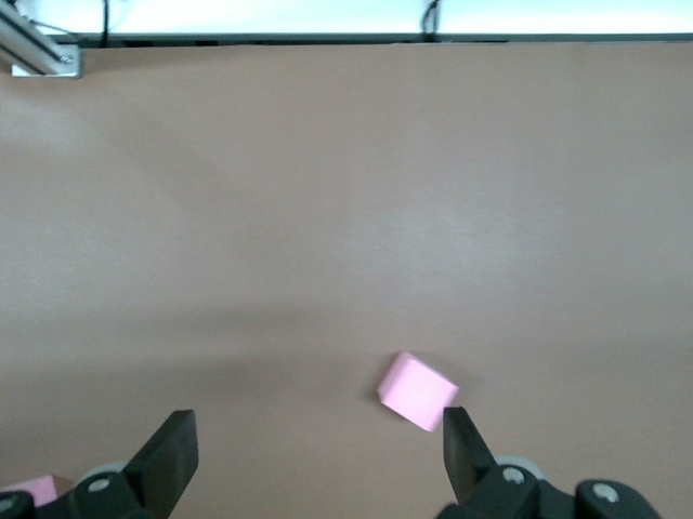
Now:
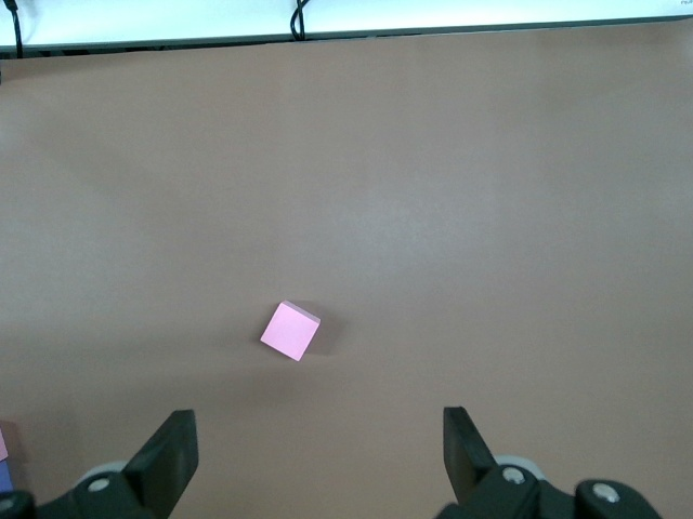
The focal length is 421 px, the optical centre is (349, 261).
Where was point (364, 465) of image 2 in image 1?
out of view
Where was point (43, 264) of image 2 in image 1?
[115, 292]
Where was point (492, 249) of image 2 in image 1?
[650, 298]
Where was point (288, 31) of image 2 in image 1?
[417, 31]
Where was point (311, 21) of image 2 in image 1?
[444, 20]
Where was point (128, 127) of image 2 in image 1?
[225, 133]
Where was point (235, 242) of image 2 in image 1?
[347, 277]
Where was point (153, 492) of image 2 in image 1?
on the gripper
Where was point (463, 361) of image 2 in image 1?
[613, 432]
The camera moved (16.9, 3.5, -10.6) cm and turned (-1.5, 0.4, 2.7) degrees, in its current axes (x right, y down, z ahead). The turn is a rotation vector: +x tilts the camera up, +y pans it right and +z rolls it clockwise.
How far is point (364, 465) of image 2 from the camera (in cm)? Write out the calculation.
Match in image 1: out of view, so can't triangulate
Estimated depth ≈ 64.3 cm
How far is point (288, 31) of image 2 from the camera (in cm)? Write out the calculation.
Match in image 1: (417, 31)
Lens distortion: small
Corrected for the turn = (417, 31) rotated by (1.5, -0.4, -2.7) degrees = (404, 14)
Parallax in x = 404 − 288 = 116 px
Pixels from centre = 404 − 349 = 55 px
Depth = (focal length × move right − pixels from centre × move ahead) / parallax = (421 × 16.9 − 55 × (-10.6)) / 116 = (7114.9 − (-583)) / 116 = 7697.9 / 116 = 66.4 cm
